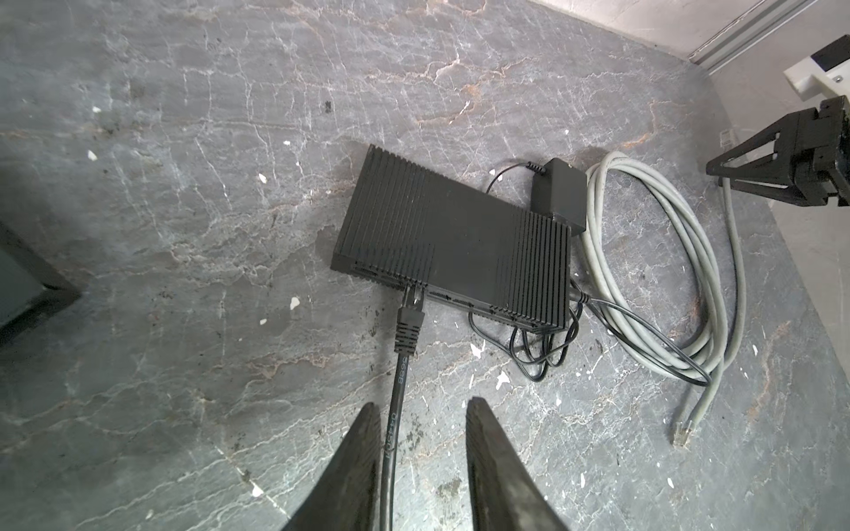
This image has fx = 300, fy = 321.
Quick one: the black switch relative to the gripper fingertips, in millimetres, axes x right, y down, z forward? -> 18, -55, 78
camera frame (x right, y down, z forward): where is the black adapter relative to the fingertip point, in millimetres? -> 102, -89, 128
